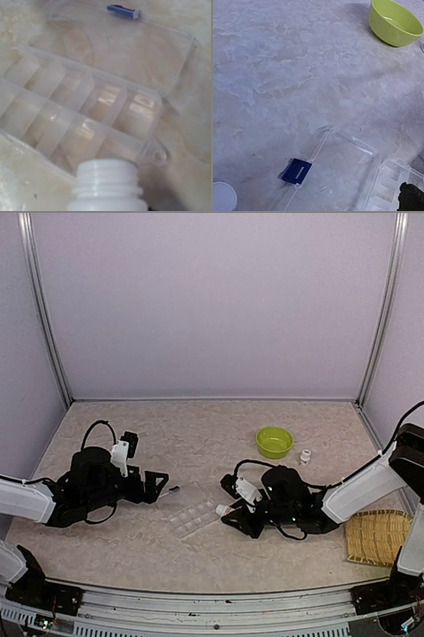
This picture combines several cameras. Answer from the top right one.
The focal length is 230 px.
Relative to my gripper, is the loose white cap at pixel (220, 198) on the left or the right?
left
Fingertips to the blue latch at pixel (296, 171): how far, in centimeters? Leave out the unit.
11.1
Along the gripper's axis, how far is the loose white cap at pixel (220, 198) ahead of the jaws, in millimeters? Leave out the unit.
44
